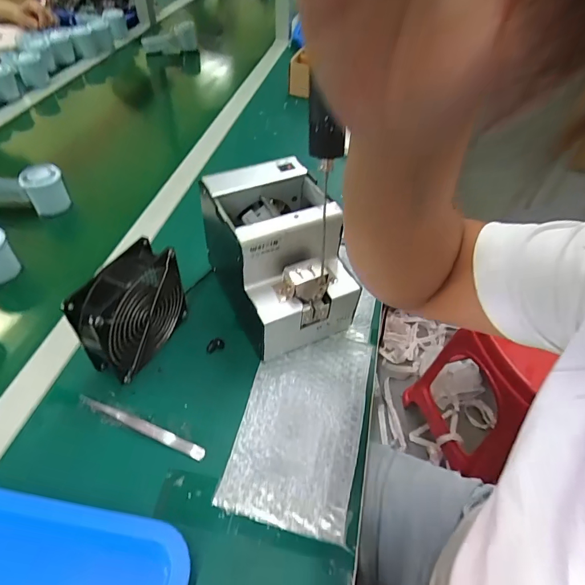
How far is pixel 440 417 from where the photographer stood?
1205mm

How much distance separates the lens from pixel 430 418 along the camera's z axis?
1202 mm

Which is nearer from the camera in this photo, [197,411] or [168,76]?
[197,411]

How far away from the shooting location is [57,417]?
1.408ft

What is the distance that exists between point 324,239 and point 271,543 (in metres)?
0.301

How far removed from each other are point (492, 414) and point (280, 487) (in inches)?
40.41

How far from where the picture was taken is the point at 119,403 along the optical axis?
0.435m

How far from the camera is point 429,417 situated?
1203 mm

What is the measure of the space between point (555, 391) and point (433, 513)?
1.043ft

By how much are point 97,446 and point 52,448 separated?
0.148 ft

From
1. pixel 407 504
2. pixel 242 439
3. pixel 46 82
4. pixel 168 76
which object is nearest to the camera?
pixel 242 439

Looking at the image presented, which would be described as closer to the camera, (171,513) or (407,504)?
(171,513)

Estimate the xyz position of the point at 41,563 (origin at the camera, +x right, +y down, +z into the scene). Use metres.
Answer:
(-0.227, 0.244, 0.370)

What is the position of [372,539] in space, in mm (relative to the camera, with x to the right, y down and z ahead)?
(103, 321, 533)

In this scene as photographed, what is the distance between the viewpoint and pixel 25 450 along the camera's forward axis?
0.412 meters

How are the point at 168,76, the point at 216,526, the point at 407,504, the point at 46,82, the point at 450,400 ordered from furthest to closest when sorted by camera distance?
1. the point at 168,76
2. the point at 450,400
3. the point at 46,82
4. the point at 407,504
5. the point at 216,526

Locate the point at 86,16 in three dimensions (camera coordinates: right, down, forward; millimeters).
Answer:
(-607, -813, 1207)

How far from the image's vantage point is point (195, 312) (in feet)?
1.676

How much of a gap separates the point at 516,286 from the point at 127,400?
1.264 feet

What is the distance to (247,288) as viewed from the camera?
451 mm

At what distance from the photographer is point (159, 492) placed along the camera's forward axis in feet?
1.265

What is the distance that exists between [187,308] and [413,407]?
91.2 centimetres

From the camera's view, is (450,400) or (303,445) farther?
(450,400)
